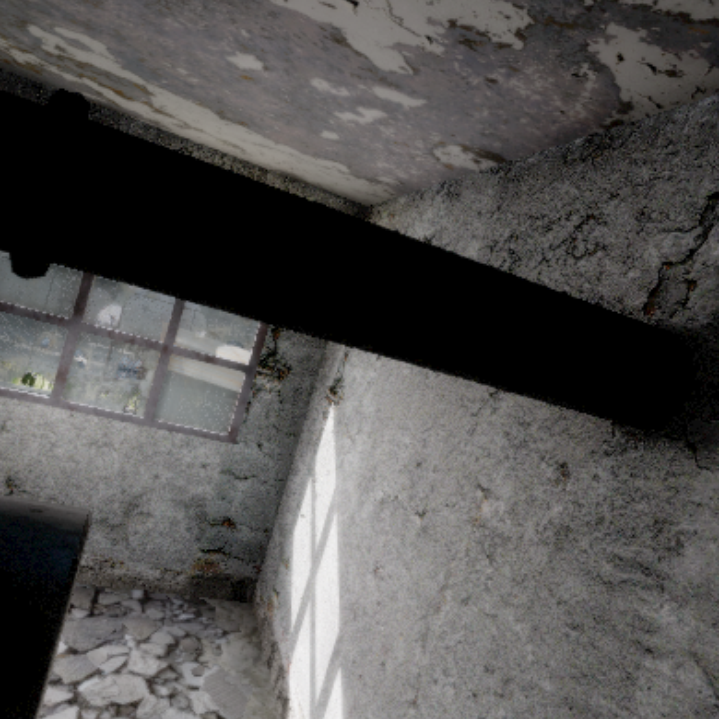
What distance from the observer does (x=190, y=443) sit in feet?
30.5

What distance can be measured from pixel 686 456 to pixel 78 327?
8.07 meters

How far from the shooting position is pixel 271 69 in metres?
5.13

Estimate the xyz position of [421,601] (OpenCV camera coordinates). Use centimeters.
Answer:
(53, 209, 508)

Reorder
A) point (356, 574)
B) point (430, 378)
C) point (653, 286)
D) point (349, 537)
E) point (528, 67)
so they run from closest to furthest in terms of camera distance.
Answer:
point (653, 286) → point (528, 67) → point (430, 378) → point (356, 574) → point (349, 537)

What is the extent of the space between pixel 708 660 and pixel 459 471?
2.50 m

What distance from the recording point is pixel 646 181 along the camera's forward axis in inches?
152

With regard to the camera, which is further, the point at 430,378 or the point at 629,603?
the point at 430,378

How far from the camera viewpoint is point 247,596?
32.6ft

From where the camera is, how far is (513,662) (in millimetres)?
3856

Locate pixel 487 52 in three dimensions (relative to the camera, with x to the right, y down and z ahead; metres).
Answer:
(0.83, -1.98, 3.80)

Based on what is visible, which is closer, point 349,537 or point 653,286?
point 653,286

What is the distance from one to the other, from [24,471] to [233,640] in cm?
394

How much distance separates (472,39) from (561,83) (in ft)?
2.26

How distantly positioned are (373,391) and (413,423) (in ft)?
4.37

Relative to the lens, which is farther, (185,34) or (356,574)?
(356,574)

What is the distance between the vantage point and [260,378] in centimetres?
948

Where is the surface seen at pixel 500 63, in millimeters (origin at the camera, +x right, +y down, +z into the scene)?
(932, -1951, 3893)

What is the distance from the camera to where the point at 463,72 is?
4166 millimetres

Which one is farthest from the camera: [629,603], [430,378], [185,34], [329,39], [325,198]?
[325,198]

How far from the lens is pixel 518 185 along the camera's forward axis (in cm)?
535

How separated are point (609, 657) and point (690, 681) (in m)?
0.50

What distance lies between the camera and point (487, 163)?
5877mm
